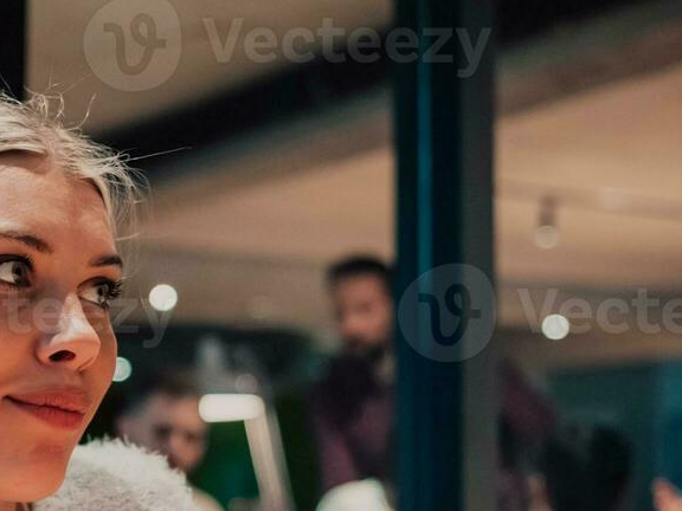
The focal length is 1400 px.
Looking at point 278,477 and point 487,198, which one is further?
point 278,477

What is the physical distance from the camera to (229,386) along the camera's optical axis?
476 inches

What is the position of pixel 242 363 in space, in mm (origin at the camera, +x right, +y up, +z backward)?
(-875, -957, -12294)

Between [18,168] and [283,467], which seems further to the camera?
[283,467]

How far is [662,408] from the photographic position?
13.1m

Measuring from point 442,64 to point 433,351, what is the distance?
579mm

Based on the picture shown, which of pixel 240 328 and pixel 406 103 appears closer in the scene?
pixel 406 103

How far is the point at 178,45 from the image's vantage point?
6095 mm

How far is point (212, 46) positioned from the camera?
6.18m

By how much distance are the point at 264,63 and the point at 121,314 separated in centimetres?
498

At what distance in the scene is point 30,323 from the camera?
125cm

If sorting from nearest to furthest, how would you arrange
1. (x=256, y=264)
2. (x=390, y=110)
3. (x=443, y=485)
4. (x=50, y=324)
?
(x=50, y=324)
(x=443, y=485)
(x=390, y=110)
(x=256, y=264)

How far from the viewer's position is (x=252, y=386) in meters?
12.2

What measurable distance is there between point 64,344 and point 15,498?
0.52ft

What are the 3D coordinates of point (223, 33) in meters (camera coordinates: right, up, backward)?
(-0.51, 0.95, -6.03)

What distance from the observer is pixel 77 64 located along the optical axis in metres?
6.17

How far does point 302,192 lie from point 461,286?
5.35 metres

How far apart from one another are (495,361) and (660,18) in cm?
281

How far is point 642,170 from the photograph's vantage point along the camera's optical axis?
7.89m

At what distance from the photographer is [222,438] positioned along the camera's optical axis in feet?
39.1

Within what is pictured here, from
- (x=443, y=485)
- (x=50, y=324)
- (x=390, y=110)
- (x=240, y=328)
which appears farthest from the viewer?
(x=240, y=328)

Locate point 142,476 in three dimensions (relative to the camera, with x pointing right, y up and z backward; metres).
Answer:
(-0.24, -0.26, -1.65)

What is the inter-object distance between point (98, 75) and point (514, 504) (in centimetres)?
287
